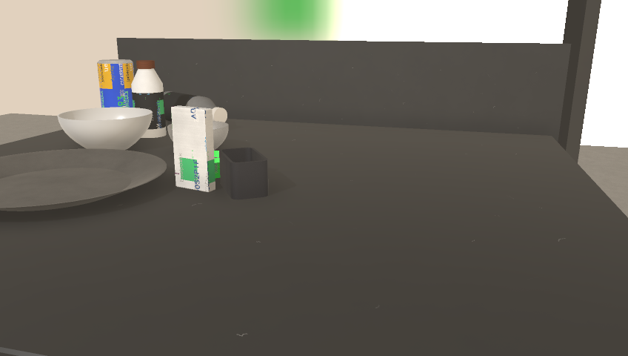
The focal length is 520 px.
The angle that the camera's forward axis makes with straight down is 74 deg.
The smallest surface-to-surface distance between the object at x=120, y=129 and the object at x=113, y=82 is 15.2 centimeters.
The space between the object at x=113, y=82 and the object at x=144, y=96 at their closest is 10.9 centimeters.
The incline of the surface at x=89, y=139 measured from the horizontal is 53 deg.
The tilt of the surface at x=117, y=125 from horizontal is 77 deg.
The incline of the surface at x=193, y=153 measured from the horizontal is 90 deg.
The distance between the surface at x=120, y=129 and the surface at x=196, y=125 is 23.2 centimeters.
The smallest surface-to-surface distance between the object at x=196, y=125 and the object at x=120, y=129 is 18.7 centimeters.
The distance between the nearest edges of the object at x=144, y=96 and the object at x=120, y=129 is 1.9 centimeters.
